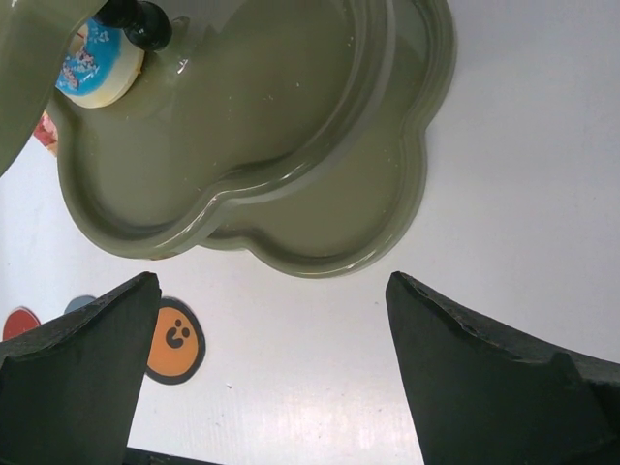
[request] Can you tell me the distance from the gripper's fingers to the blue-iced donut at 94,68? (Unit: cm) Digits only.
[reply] 16.9
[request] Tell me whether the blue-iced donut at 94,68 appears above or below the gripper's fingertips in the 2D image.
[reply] above
